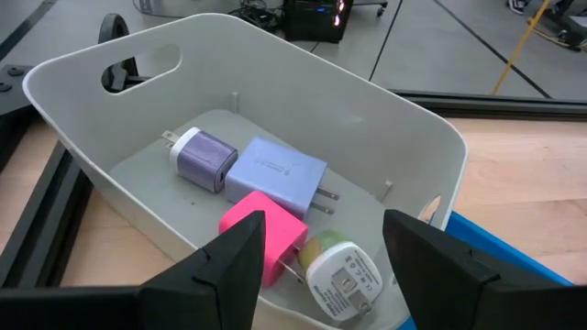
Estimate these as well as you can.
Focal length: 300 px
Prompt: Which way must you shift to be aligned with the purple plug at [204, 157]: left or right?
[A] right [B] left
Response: B

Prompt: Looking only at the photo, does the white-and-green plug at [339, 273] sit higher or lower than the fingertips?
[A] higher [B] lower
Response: B

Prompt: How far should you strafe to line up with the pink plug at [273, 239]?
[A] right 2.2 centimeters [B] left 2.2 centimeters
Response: B

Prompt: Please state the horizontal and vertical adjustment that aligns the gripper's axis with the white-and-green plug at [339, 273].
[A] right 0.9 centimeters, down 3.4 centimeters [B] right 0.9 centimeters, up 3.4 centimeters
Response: A

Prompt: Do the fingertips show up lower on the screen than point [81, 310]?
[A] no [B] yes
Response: A

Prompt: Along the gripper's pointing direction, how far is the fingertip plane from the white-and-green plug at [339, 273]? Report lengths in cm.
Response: 1.1 centimeters

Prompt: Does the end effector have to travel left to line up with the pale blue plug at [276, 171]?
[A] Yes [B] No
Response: A

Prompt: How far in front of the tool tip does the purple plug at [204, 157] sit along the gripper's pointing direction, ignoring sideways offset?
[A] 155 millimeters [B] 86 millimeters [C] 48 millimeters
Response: B

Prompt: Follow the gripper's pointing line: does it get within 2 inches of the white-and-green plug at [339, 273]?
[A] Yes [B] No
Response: A

